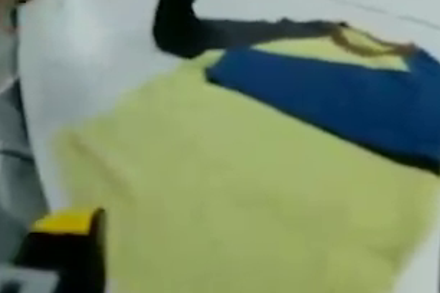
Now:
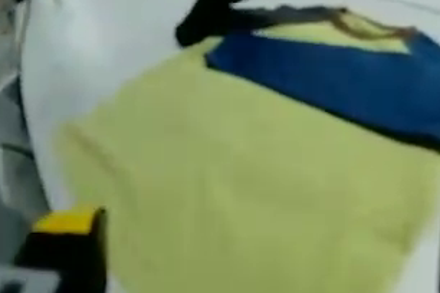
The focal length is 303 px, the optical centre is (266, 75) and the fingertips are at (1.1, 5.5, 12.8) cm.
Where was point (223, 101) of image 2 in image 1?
[222, 115]
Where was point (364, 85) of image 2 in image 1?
[361, 103]
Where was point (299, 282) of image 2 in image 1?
out of view
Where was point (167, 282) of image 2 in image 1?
[164, 290]
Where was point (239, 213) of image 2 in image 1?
[234, 226]
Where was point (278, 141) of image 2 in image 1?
[274, 158]
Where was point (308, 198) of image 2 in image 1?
[302, 216]
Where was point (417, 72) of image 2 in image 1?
[415, 90]
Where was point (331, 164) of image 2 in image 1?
[326, 182]
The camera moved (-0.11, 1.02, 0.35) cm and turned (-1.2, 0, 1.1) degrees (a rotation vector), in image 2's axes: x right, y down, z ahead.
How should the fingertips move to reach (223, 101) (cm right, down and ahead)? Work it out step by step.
Same point in image 1: (222, 115)
Lens distortion: small
Without the rotation = (222, 115) rotated by (1.2, 0, -1.1) degrees = (223, 109)
Disparity in y = 109 - 101 = 8 px, too small to triangulate
Depth: about 32.2 cm
Right of the camera = (x - centre x) * depth / focal length = (223 - 266) * 32.2 / 303 = -4.6 cm
Down from the camera = (y - centre y) * depth / focal length = (101 - 75) * 32.2 / 303 = 2.8 cm
Offset = (right, down, depth) - fingertips = (-4.6, 2.8, 32.2) - (1.1, 5.5, 12.8) = (-5.7, -2.7, 19.4) cm
Between the fingers? no
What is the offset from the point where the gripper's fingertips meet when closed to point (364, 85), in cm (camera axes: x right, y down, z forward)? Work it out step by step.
Same point in image 1: (361, 103)
Lens distortion: small
Without the rotation = (361, 103) rotated by (1.2, 0, -1.1) degrees = (361, 95)
Disparity in y = 95 - 85 = 10 px
Pixels from centre = 95 - 75 = 20 px
Depth = (focal length * move down - pixels from centre * move ahead) / disparity = (303 * 1.02 - 20 * 0.35) / 10 = (309.06 - 7) / 10 = 302.06 / 10 = 30.2 cm
Right of the camera: about 10.1 cm
Down from the camera: about 1.1 cm
Offset = (right, down, depth) - fingertips = (10.1, 1.1, 30.2) - (1.1, 5.5, 12.8) = (9.0, -4.4, 17.4) cm
Between the fingers? no
